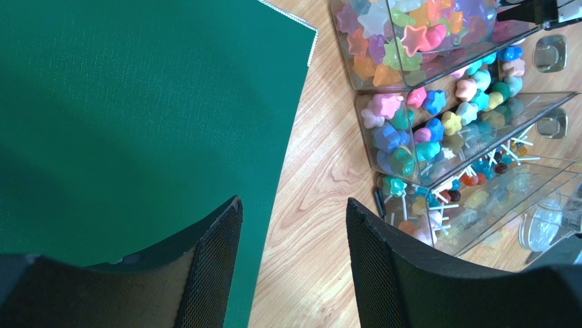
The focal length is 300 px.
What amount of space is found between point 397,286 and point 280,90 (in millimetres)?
171

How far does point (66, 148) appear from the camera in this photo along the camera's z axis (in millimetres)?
159

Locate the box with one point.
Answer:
[478, 212]

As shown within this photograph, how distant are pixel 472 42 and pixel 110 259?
330 millimetres

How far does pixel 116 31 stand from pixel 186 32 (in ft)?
0.118

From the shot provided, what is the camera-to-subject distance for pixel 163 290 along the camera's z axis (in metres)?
0.061

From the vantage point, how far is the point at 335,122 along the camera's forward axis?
0.252 meters

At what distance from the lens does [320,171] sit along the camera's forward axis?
0.836ft

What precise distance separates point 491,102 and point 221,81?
28.9 cm

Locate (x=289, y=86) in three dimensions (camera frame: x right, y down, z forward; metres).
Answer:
(-0.004, -0.060, 0.221)

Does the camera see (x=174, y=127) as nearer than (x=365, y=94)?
Yes

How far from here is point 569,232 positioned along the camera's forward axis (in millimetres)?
470

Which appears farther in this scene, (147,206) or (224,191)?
(224,191)

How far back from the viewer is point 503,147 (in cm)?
34.3

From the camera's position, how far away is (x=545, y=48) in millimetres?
347

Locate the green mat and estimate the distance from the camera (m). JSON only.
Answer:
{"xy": [136, 103], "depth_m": 0.171}

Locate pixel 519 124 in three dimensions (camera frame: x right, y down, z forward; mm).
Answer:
(228, -43, 297)

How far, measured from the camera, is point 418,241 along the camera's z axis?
91mm

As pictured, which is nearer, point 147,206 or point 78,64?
point 78,64
